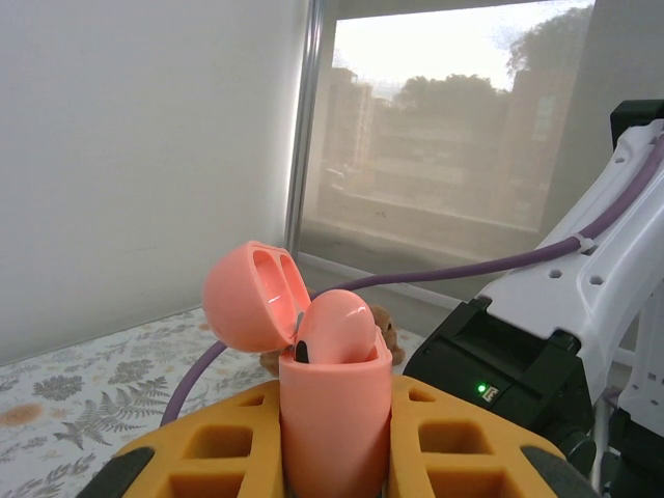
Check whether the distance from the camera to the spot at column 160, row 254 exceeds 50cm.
Yes.
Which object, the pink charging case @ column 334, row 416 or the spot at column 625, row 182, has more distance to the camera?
spot at column 625, row 182
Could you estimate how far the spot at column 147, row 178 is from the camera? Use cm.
76
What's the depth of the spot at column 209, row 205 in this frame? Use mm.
887
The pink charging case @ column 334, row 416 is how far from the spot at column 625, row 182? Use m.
0.26
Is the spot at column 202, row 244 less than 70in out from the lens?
Yes.
